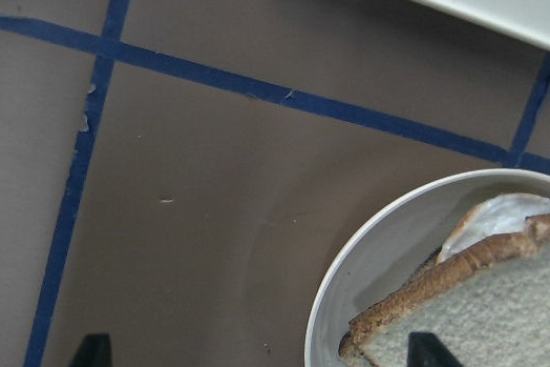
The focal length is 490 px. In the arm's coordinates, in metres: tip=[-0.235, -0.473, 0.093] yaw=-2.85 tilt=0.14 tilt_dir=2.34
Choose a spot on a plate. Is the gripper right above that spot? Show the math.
Plate: pixel (393, 243)
Going straight down, the gripper lands at: (226, 229)
Offset right in the image ≈ 0.093 m
Offset up in the image ≈ -0.009 m
Image right, in the arm's axes = (cos(yaw), sin(yaw)) = (cos(-2.85), sin(-2.85)) = (-0.958, -0.287)
Image up, in the arm's axes = (-sin(yaw), cos(yaw)) = (0.287, -0.958)
Move = offset right * image right + offset up * image up = 0.093 * (-0.958, -0.287) + (-0.009) * (0.287, -0.958) = (-0.092, -0.018) m
New position = tip + move = (-0.235, -0.473) + (-0.092, -0.018) = (-0.327, -0.491) m
Distance to move = sqrt((-0.092)^2 + (-0.018)^2) = 0.094 m
Lined up (within 0.02 m)? 0.094 >= 0.02, so no
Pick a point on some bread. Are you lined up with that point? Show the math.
Bread: pixel (483, 300)
Going straight down, the gripper lands at: (226, 229)
Offset right in the image ≈ 0.133 m
Offset up in the image ≈ -0.033 m
Image right, in the arm's axes = (cos(yaw), sin(yaw)) = (cos(-2.85), sin(-2.85)) = (-0.958, -0.287)
Image up, in the arm's axes = (-sin(yaw), cos(yaw)) = (0.287, -0.958)
Move = offset right * image right + offset up * image up = 0.133 * (-0.958, -0.287) + (-0.033) * (0.287, -0.958) = (-0.137, -0.007) m
New position = tip + move = (-0.235, -0.473) + (-0.137, -0.007) = (-0.372, -0.480) m
Distance to move = sqrt((-0.137)^2 + (-0.007)^2) = 0.137 m
Lined up (within 0.02 m)? 0.137 >= 0.02, so no
